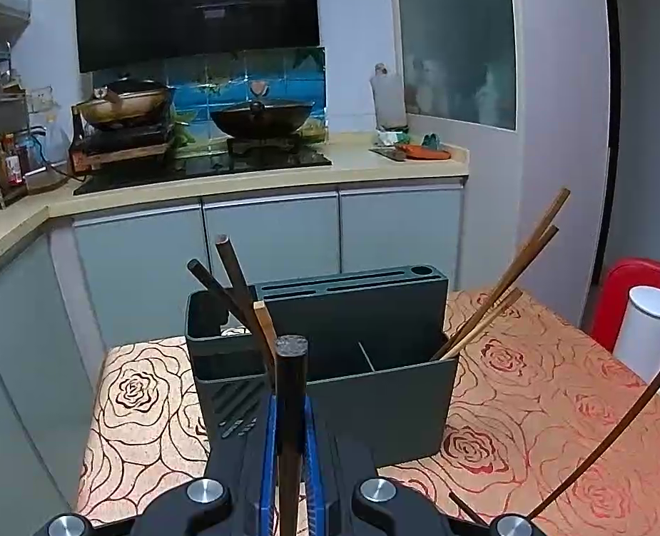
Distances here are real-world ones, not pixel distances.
Distance of point (562, 247) relative to point (33, 27)? Reply in plain English.
Answer: It comes to 1949mm.
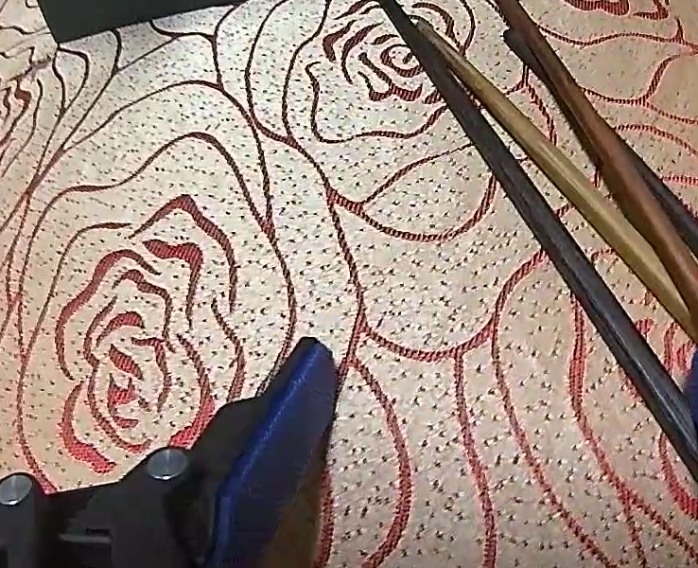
Distance of point (393, 99) relative to point (251, 406)? Reply in plain English.
Answer: It comes to 111mm.
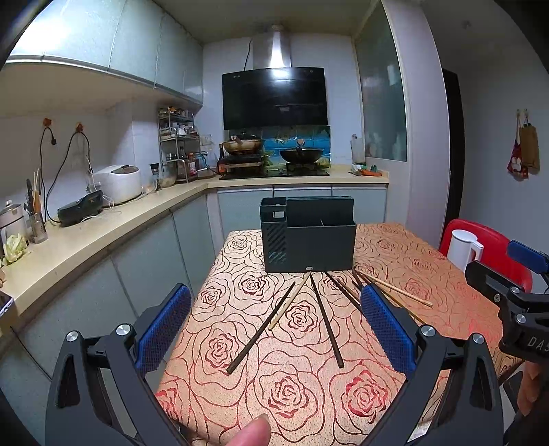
Distance of point (422, 299) relative to point (291, 202)? Reply in plain English.
Answer: It comes to 362mm.
